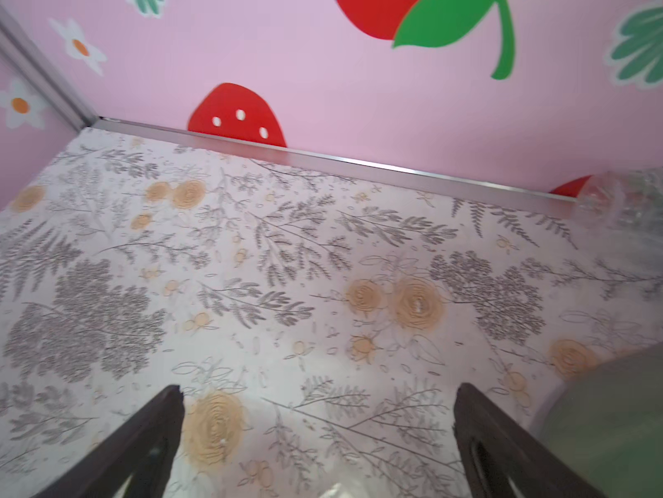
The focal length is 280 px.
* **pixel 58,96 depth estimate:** 38 cm
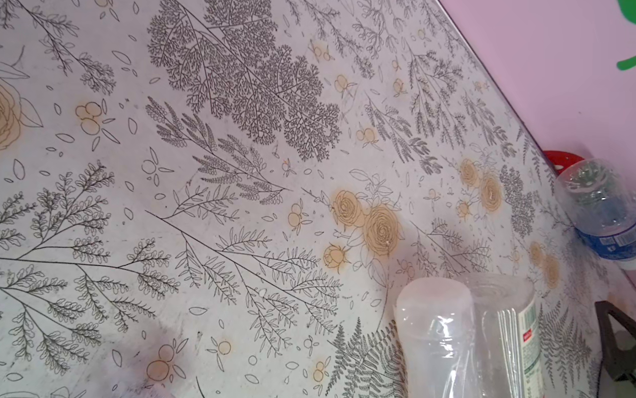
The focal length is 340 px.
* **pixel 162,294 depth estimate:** 19 cm
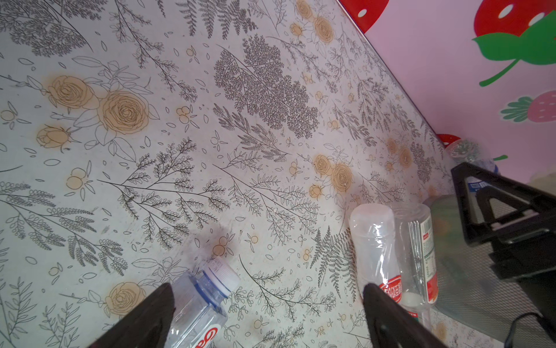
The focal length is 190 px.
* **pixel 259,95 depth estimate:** 25 cm
